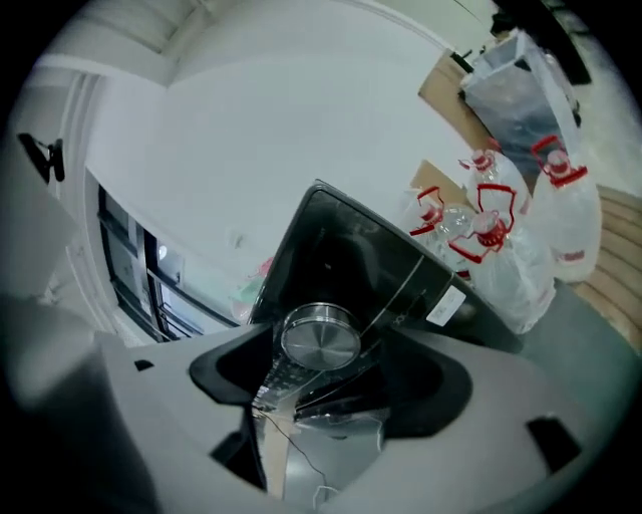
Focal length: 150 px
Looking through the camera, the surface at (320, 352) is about 105 millimeters away.
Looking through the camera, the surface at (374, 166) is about 719 millimeters away.
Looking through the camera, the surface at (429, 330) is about 119 millimeters away.
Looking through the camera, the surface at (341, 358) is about 105 millimeters away.
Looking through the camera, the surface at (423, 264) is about 99 millimeters away.
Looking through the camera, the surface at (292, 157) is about 707 millimeters away.
